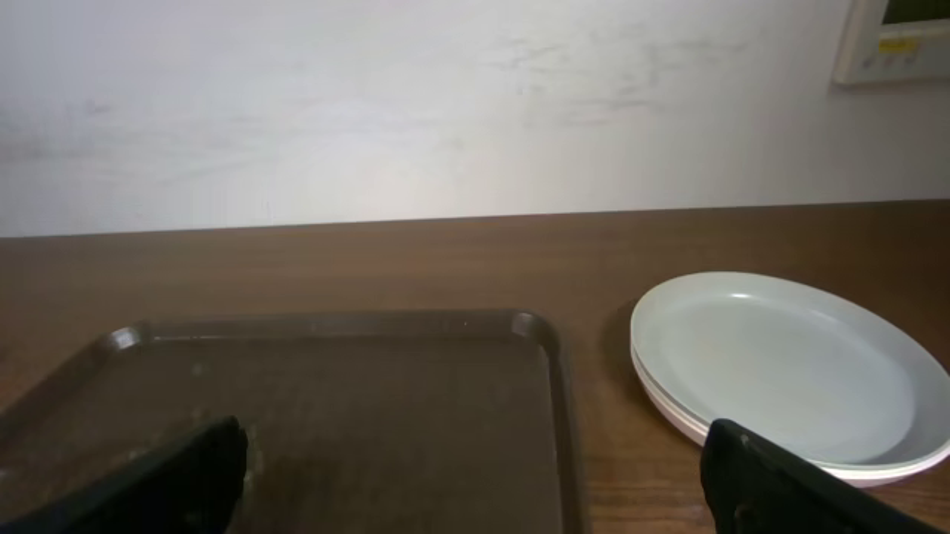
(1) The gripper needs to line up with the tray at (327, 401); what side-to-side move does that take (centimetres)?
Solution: 10.6 centimetres left
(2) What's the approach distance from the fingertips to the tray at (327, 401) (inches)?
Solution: 8.1 inches
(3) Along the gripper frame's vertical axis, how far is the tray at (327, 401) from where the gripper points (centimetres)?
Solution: 16.6 centimetres down
